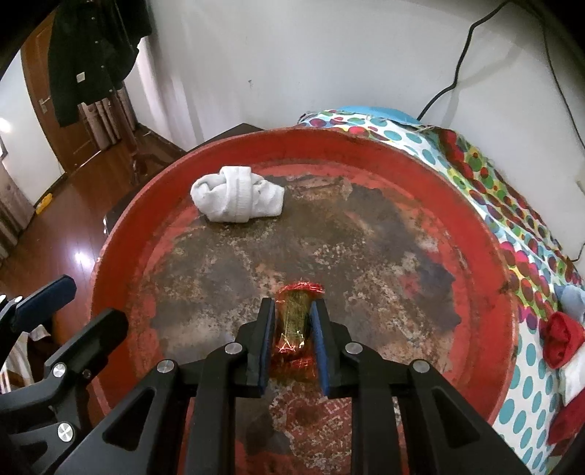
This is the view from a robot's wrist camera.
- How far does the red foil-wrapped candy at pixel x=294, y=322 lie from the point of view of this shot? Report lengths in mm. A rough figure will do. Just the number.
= 117
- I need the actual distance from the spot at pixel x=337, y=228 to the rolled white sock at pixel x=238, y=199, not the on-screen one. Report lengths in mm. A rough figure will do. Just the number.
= 85
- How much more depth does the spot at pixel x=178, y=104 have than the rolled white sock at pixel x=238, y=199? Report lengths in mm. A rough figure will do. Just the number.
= 681
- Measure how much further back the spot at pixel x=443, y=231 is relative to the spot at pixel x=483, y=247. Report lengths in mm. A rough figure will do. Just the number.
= 42
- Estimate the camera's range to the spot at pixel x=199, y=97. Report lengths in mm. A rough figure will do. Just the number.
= 688
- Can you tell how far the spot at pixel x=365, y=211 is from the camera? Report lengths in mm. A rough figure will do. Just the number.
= 198
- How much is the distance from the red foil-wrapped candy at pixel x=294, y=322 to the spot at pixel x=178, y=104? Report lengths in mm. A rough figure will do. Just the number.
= 1193
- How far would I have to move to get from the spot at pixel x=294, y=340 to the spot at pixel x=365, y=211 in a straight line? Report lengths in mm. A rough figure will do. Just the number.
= 137
